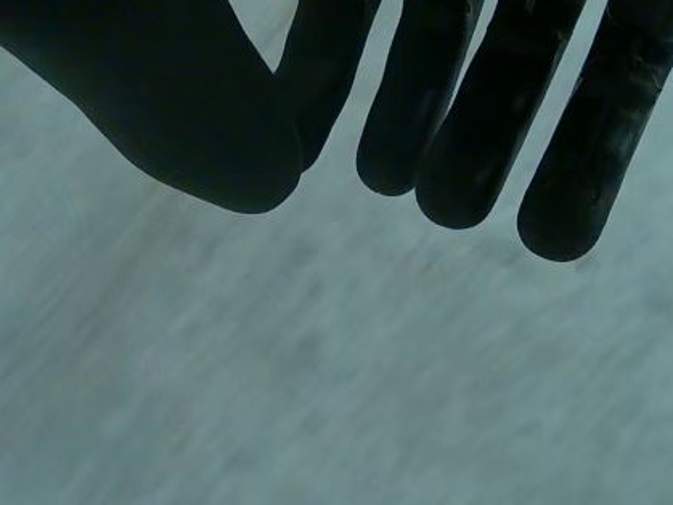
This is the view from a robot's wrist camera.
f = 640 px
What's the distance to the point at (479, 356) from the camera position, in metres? 0.544m
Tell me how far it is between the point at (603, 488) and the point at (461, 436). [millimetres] 122mm
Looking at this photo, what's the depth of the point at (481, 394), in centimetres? 53.5cm
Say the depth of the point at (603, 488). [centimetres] 51.0cm
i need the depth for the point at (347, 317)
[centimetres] 55.9cm
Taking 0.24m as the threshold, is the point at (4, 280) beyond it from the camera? yep
